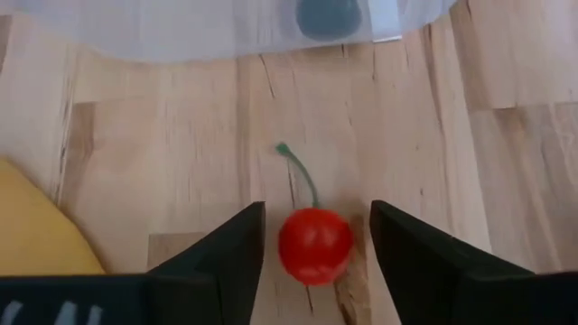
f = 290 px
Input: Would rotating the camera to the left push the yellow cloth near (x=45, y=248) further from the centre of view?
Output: no
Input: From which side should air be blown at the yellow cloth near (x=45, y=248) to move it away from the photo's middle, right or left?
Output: right
